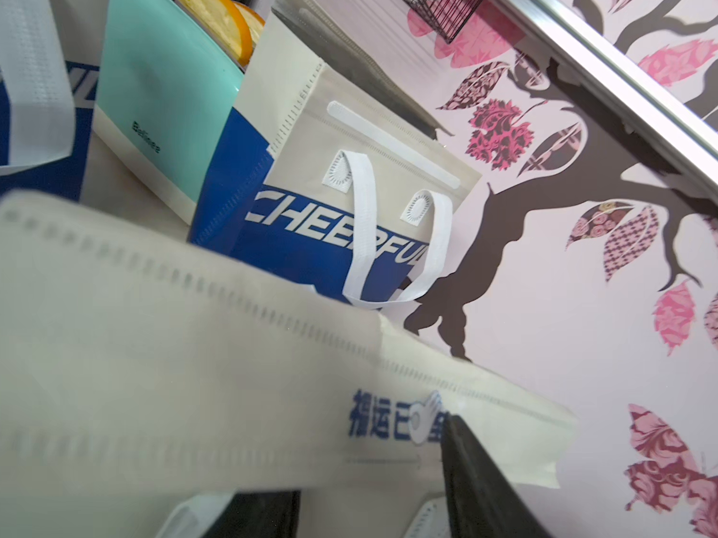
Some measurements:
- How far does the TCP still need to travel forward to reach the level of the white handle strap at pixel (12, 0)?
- 12.4 centimetres
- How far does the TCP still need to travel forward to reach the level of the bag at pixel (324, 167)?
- 17.7 centimetres
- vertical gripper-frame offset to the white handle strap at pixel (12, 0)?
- Up: 12.0 centimetres
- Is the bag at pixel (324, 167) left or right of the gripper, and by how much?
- Left: 3.7 centimetres
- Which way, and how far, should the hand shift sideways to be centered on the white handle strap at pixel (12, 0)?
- Left: 17.4 centimetres
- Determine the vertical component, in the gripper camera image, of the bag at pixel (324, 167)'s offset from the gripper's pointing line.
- Up: 3.4 centimetres
